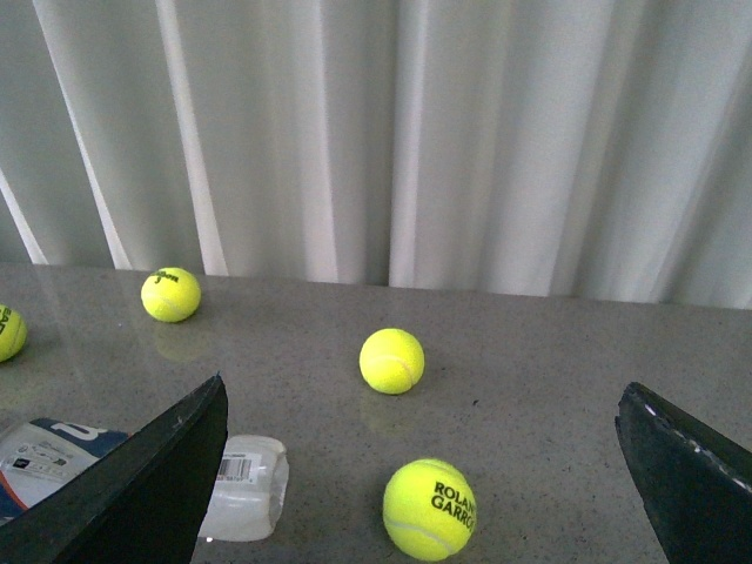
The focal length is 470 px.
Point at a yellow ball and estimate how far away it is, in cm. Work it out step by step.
Position in the image: (429, 499)
Edges: (387, 530), (470, 489)
Apparent size = sqrt((470 - 387)^2 + (530 - 489)^2) = 93 px
Physical size: about 6.6 cm
Distance = focal length * physical size / apparent size = 470 * 6.6 / 93 = 33.4 cm
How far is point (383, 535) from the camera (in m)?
0.36
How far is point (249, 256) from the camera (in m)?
0.70
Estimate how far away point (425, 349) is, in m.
0.56
